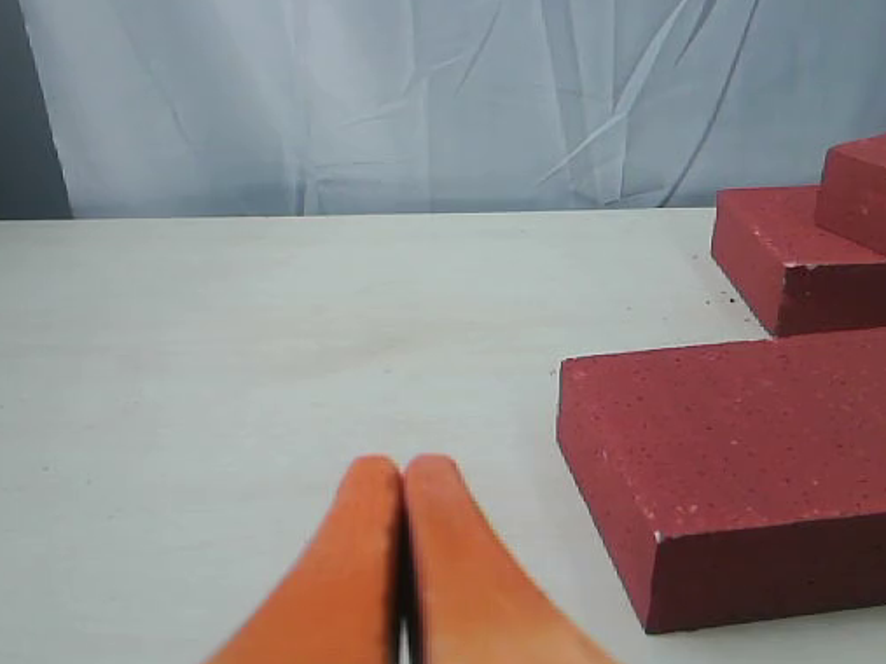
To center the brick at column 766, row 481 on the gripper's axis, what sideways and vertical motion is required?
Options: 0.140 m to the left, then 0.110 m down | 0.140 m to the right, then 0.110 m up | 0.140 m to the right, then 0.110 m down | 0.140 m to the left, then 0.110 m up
0.140 m to the right, then 0.110 m down
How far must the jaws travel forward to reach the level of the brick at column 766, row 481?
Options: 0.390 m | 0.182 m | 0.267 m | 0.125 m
0.182 m
